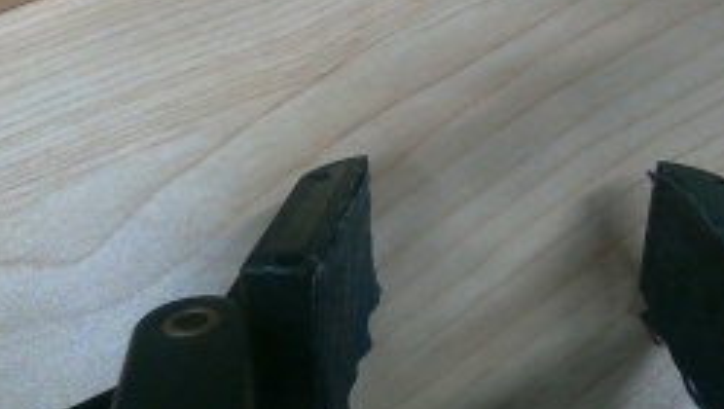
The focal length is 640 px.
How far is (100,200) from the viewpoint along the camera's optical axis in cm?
12.2

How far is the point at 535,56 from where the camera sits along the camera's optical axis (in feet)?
0.405

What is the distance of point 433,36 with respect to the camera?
0.420 ft

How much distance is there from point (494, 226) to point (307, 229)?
0.044 metres

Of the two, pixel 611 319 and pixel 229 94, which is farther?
pixel 229 94

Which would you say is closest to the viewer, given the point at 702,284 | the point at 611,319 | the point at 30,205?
the point at 702,284

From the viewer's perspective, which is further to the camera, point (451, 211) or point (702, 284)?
point (451, 211)

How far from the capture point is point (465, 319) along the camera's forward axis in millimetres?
105

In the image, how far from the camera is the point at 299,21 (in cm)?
13.3

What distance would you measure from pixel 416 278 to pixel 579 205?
32mm

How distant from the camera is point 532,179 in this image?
0.114 meters

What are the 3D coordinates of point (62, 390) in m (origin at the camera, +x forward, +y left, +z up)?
(0.109, 0.047, -0.030)

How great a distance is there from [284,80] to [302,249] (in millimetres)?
62

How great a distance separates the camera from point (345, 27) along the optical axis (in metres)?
0.131

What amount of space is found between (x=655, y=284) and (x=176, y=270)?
79mm

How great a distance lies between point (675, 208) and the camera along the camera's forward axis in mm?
78

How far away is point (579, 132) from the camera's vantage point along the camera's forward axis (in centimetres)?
11.6

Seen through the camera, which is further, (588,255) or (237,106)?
(237,106)

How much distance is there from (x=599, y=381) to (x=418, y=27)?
0.251 ft

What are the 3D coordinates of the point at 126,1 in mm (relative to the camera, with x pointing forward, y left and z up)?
(140, 48, 43)

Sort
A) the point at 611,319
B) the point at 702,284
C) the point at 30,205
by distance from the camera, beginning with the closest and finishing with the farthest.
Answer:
the point at 702,284 → the point at 611,319 → the point at 30,205

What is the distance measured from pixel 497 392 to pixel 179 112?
0.259 ft

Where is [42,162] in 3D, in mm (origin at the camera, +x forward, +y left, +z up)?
(127, 58, 8)
